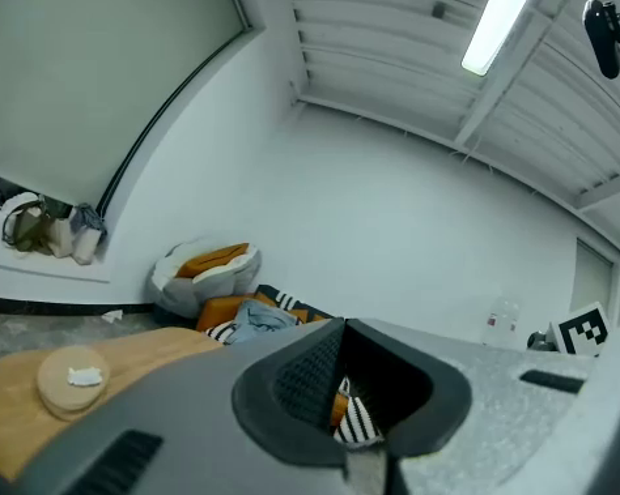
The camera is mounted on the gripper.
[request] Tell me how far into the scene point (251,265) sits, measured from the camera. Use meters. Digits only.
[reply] 1.474
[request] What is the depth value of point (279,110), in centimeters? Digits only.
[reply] 188.4
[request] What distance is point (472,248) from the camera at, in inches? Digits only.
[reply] 59.5
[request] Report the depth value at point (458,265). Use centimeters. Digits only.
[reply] 152.5
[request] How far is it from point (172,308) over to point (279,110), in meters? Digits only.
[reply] 2.102
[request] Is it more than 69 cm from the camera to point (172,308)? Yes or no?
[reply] Yes.
